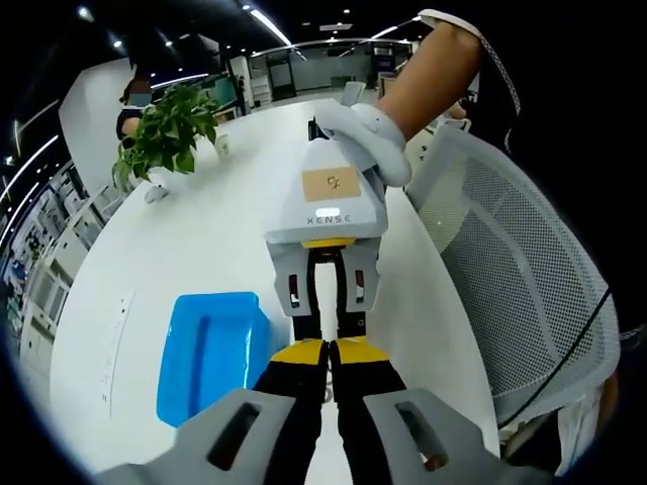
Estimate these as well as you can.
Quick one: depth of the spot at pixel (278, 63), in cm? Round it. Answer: 453
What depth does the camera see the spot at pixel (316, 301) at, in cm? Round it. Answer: 17
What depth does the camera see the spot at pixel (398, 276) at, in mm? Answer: 271
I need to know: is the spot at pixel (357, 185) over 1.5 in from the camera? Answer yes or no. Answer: yes
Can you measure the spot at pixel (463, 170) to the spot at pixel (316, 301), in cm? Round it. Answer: 30
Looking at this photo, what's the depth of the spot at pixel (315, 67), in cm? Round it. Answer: 469
